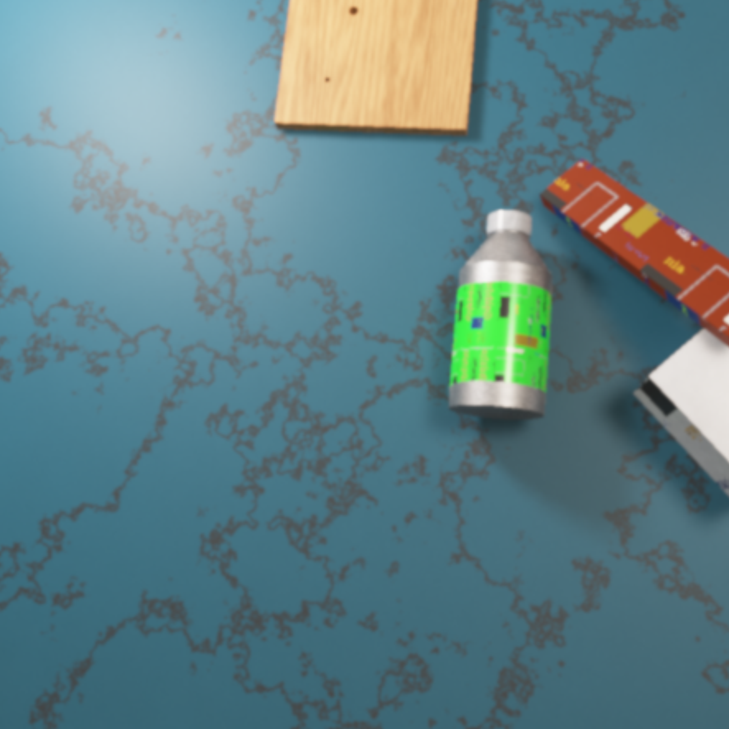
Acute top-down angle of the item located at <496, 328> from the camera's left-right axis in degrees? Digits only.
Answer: 84
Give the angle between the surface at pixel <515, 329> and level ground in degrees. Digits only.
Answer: 17
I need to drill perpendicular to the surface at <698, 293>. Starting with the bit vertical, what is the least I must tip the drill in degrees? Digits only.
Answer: 25
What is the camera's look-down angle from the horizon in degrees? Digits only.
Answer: 76
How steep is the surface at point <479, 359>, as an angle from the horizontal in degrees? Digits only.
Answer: 24
